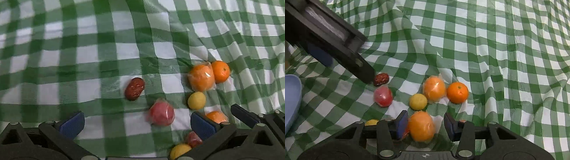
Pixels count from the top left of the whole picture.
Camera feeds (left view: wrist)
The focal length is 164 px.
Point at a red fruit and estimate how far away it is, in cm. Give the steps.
Position in the image: (161, 113)
Edge pixels: (153, 124), (170, 104)
Size in pixels = sqrt((170 - 153)^2 + (124 - 104)^2) = 26 px
True size: about 3.3 cm
Depth = focal length * true size / size in pixels = 164 * 3.3 / 26 = 20.8 cm
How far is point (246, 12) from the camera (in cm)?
30.0
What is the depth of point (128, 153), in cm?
18.1
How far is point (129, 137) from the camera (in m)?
0.191
